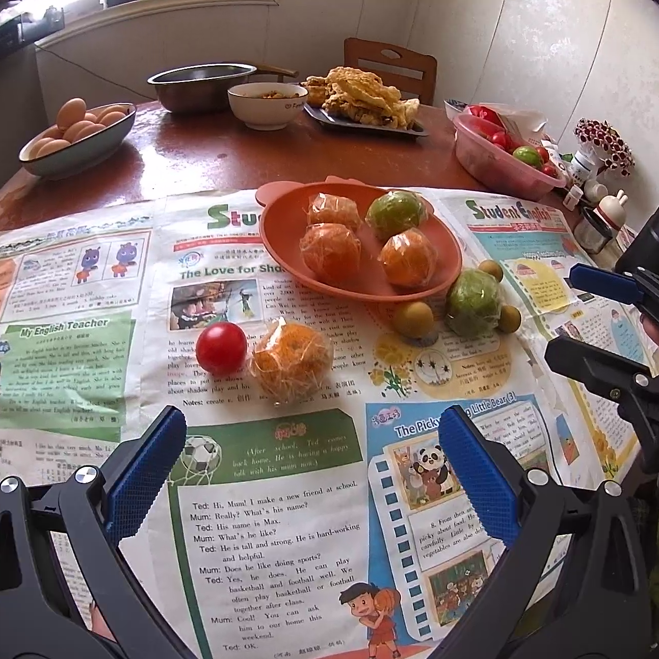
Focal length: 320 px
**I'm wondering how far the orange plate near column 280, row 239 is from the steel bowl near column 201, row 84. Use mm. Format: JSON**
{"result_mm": 348}

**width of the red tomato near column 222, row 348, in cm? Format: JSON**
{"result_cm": 2.8}

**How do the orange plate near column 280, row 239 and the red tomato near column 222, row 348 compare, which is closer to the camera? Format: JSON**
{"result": "red tomato"}

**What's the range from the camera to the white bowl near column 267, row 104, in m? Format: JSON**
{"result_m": 0.325}

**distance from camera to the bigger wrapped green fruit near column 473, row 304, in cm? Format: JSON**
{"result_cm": 18.7}

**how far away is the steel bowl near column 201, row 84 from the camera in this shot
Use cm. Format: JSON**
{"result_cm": 34.1}

